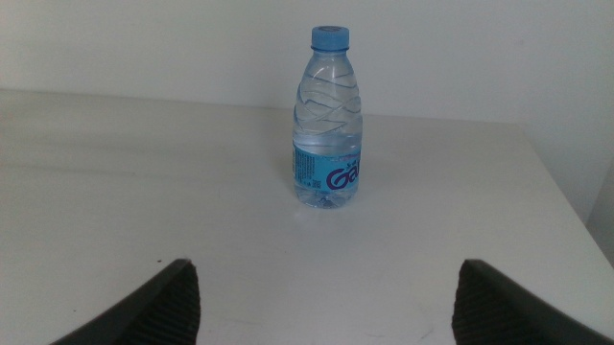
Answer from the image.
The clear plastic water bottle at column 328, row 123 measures 6.1cm across.
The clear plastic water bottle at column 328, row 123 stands 16.4cm high.
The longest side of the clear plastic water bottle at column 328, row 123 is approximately 16.6cm.
